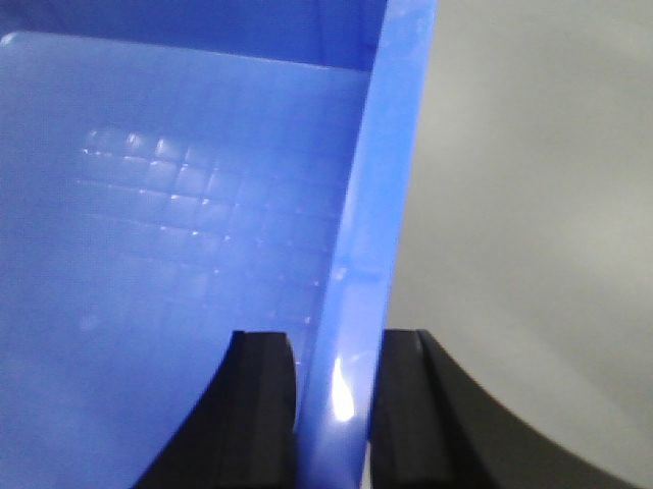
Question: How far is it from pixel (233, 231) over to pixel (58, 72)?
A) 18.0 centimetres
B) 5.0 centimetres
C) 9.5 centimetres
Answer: A

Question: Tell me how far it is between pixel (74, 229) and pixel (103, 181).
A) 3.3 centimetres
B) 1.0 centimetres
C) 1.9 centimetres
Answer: A

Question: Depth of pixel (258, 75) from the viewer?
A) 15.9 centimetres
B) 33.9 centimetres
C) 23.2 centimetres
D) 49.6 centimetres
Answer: B

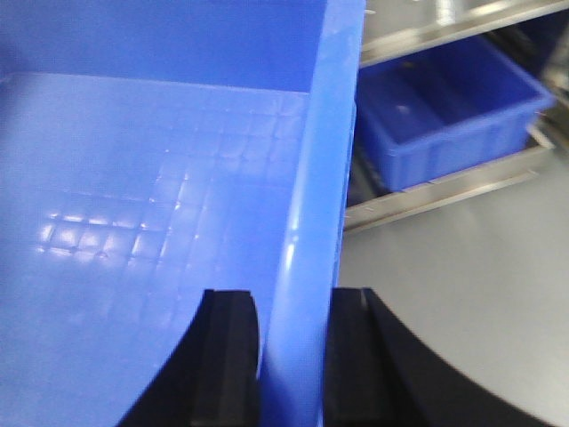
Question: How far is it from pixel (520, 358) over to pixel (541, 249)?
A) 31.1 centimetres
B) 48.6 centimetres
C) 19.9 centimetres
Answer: A

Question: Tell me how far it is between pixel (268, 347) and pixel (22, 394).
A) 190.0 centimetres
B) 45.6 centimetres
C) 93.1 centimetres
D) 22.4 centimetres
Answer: D

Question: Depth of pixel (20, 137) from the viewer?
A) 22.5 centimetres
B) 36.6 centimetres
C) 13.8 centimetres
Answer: B

